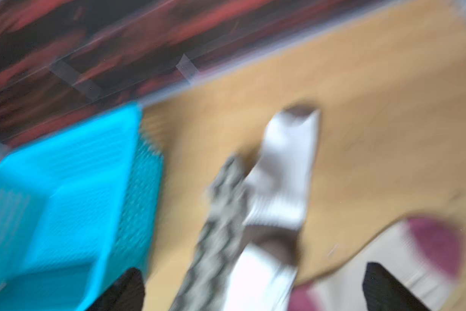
Q1. Please find the distance between the sock near [418, 248] and the gripper's fingertips.
A) 7 cm
B) 4 cm
C) 23 cm
D) 12 cm
A1. C) 23 cm

